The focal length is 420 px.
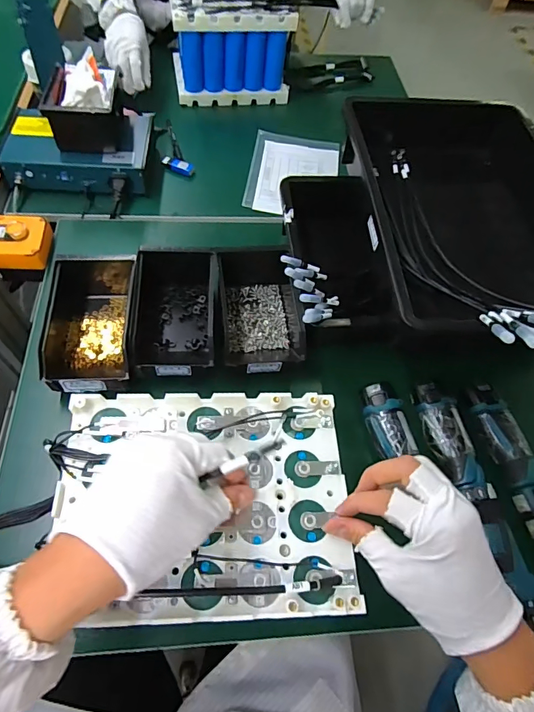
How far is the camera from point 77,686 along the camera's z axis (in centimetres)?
51.2

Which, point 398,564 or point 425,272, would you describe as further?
point 425,272

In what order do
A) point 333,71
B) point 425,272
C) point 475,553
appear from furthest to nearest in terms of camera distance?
point 333,71
point 425,272
point 475,553

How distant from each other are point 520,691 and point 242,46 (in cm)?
100.0

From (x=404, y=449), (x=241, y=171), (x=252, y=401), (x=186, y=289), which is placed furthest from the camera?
(x=241, y=171)

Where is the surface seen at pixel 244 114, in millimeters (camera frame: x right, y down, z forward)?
(-49, -525, 912)

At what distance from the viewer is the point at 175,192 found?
0.734m

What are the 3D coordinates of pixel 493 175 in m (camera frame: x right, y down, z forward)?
(0.375, -0.299, 0.710)

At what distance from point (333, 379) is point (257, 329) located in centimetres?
12.8

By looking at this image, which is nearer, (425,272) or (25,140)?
(425,272)

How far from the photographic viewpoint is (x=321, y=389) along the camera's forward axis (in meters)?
0.566

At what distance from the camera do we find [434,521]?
0.284 meters

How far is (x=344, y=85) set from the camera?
964 millimetres

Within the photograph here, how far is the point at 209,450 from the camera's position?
28.5cm

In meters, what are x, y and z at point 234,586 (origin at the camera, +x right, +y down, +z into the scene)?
(-0.025, 0.171, 0.310)

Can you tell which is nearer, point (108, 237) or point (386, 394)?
point (386, 394)

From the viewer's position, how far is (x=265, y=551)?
0.328m

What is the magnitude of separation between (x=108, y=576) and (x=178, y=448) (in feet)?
0.261

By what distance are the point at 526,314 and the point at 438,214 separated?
1.251 ft

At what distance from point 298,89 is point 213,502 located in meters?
0.954

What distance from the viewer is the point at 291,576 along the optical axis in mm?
319

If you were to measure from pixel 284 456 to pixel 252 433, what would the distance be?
35 millimetres

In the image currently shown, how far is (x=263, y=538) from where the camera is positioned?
33.3 cm
